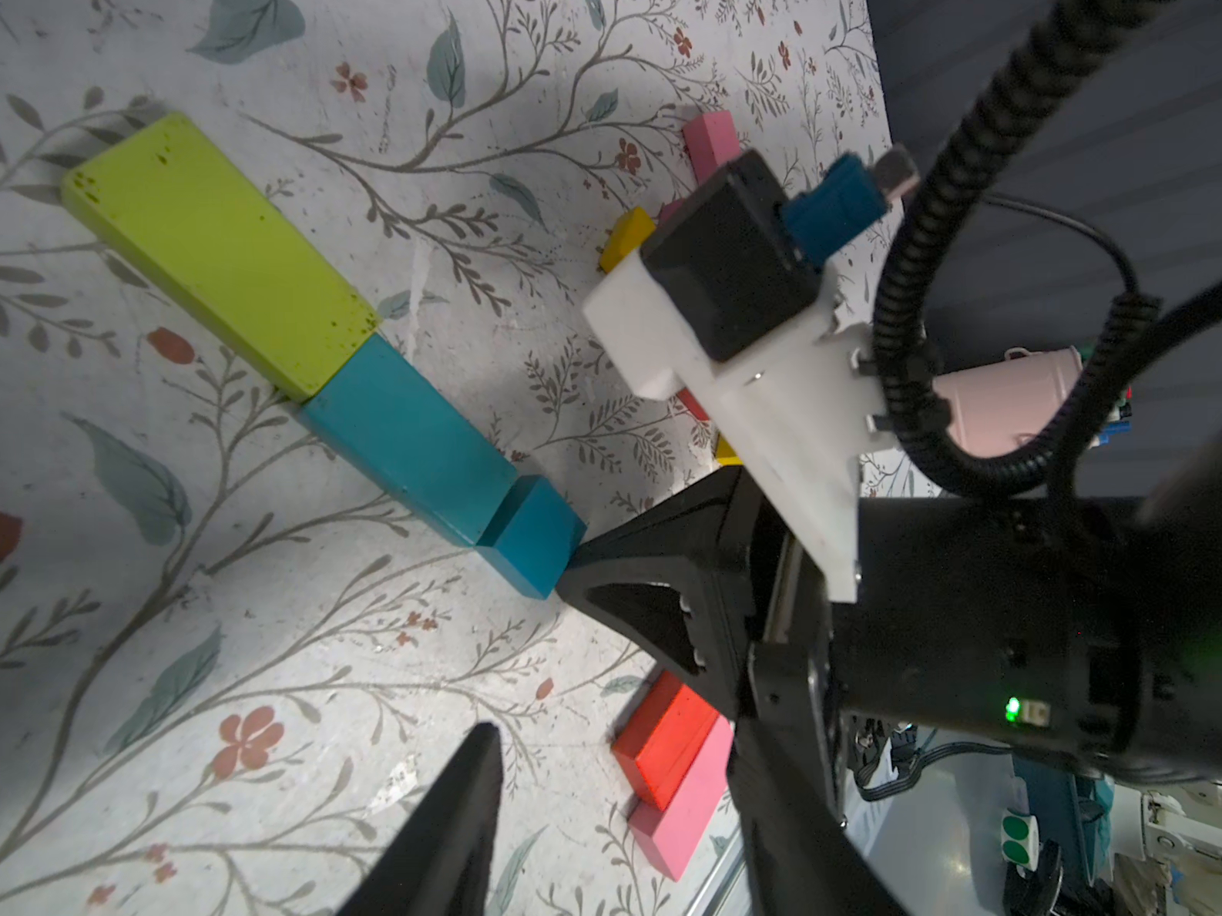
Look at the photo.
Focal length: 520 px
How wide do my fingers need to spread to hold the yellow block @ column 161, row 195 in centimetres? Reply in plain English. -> Just about 3.1 cm.
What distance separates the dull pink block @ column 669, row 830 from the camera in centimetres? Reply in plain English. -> Maybe 21.4 cm.
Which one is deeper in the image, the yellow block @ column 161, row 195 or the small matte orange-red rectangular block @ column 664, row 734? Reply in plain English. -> The farther one is the small matte orange-red rectangular block.
